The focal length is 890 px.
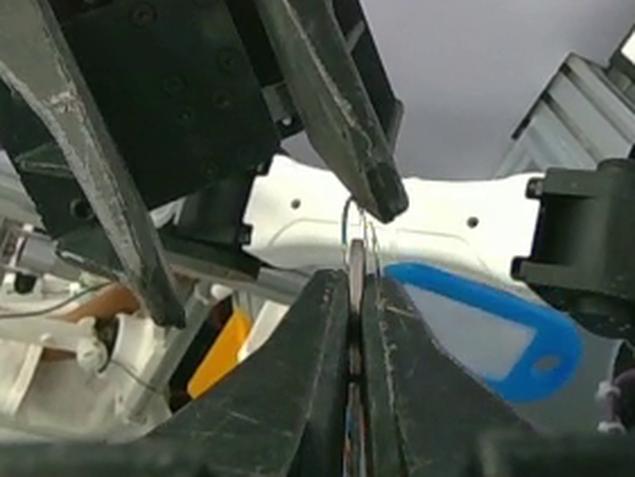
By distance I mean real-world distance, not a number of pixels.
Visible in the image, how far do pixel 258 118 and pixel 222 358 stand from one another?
32.37 inches

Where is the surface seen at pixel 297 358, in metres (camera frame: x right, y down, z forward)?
(-0.002, 0.014, 0.103)

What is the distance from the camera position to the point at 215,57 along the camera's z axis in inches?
8.47

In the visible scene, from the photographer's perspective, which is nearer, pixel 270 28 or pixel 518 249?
pixel 270 28

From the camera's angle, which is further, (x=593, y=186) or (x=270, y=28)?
(x=593, y=186)

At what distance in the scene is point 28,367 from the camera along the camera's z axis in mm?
1420

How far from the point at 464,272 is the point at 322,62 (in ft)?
1.190

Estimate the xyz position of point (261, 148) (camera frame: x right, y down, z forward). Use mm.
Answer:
(-14, -23, 223)

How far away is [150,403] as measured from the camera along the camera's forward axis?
4.801 ft

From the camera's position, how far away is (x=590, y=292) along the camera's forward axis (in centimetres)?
44.8

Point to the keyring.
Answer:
(351, 233)

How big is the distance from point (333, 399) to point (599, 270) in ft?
1.240

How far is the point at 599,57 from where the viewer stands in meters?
0.753

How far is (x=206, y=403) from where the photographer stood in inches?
3.55

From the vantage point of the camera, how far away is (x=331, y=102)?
0.160m

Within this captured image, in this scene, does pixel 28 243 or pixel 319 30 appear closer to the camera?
pixel 319 30

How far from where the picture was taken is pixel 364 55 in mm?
213
